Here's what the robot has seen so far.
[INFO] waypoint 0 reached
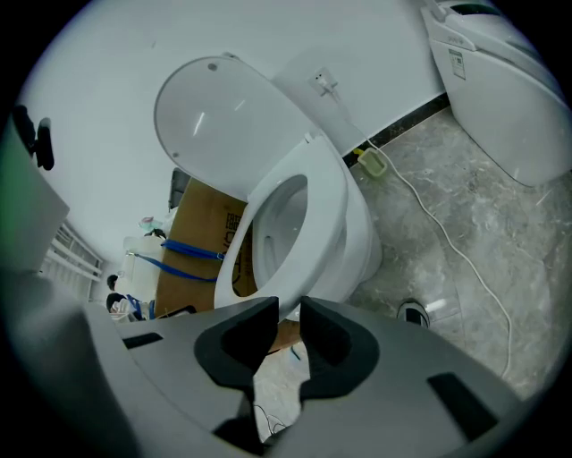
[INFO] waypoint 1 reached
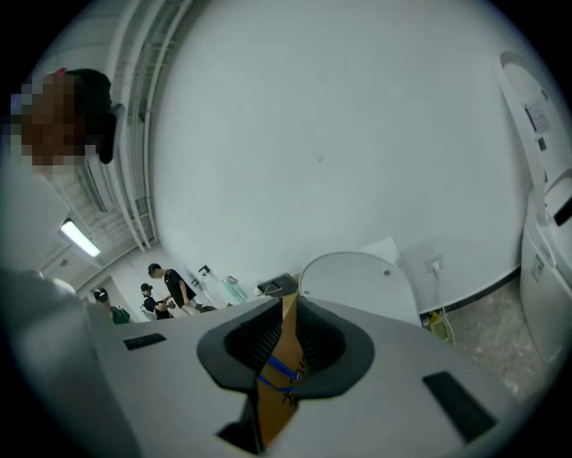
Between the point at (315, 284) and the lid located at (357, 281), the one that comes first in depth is the lid located at (357, 281).
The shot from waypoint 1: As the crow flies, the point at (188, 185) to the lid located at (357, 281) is 128 centimetres.
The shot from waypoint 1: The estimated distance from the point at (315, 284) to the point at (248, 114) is 75 centimetres.
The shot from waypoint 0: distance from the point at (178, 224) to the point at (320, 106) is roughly 69 centimetres
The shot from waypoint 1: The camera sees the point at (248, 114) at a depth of 49 centimetres.
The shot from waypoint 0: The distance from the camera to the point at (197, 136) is 29 centimetres.
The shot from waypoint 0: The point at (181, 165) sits 35 centimetres from the camera.
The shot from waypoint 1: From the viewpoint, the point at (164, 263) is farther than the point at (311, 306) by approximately 256 centimetres.
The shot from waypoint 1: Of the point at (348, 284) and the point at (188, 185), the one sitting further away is the point at (188, 185).
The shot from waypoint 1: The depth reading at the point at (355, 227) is 51 centimetres.
